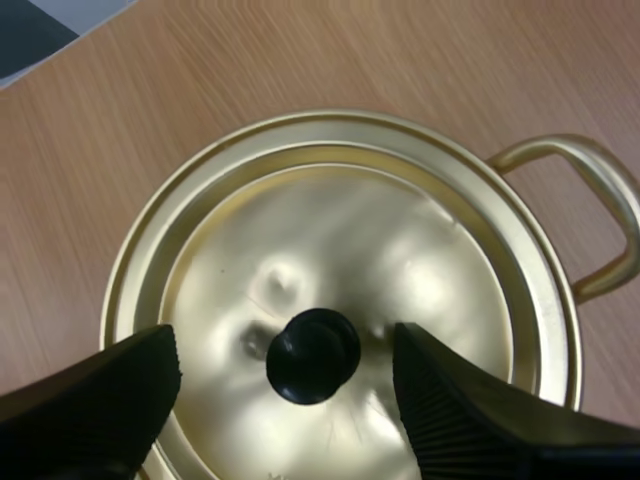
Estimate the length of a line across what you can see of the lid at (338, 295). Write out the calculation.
True span ≈ 17.4 cm
Edges: (107, 295), (568, 295)
Span in pixels = 568 - 107 = 461 px
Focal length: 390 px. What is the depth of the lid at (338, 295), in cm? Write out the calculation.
Distance = focal length · true span / span in pixels = 390 · 17.4 / 461 = 14.7 cm
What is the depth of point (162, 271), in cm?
16.4
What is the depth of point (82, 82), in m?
0.257
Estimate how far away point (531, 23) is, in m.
0.204
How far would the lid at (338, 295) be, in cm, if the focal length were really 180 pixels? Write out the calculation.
Distance = focal length · true span / span in pixels = 180 · 17.4 / 461 = 6.8 cm
